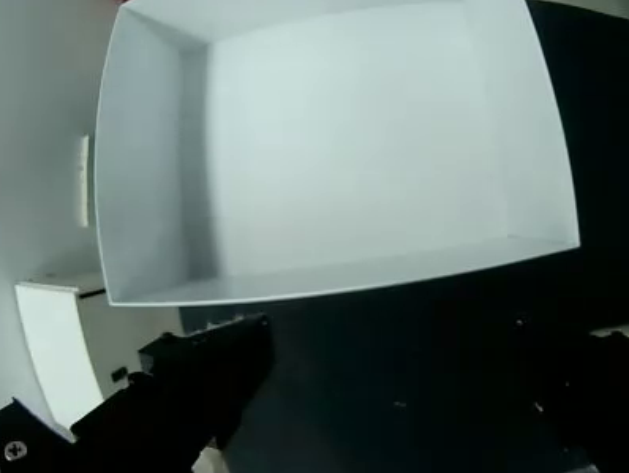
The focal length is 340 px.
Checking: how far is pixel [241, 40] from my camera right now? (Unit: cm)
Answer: About 36 centimeters from the camera.
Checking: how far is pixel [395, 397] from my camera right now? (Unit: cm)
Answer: About 35 centimeters from the camera.
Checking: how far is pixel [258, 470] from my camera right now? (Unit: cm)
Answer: About 40 centimeters from the camera.
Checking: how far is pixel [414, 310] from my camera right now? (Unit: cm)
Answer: About 34 centimeters from the camera.
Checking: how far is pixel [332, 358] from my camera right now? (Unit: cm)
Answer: About 36 centimeters from the camera.
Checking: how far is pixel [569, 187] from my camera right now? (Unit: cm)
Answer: About 17 centimeters from the camera.
